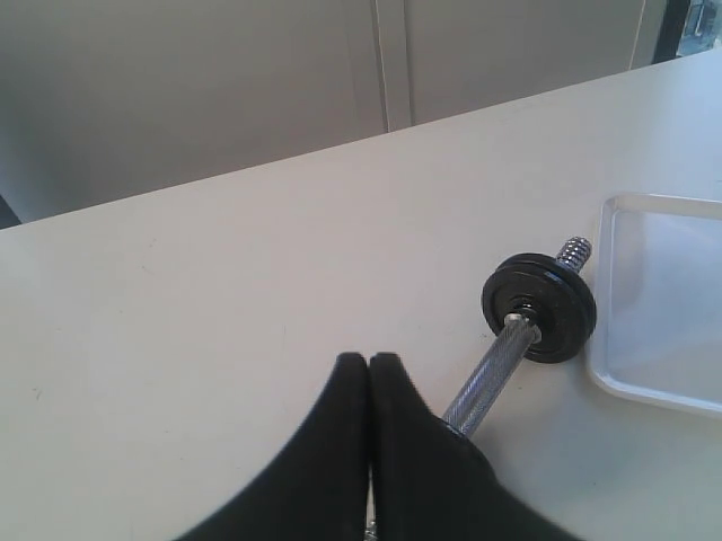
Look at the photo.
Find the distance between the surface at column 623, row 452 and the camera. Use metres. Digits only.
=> 0.418
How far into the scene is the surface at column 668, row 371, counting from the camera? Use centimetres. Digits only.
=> 46.5
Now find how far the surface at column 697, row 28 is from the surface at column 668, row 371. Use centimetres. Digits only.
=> 116.0
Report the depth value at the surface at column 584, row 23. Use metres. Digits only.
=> 1.189
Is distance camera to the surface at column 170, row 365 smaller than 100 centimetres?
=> Yes.
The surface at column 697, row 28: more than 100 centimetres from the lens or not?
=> Yes.
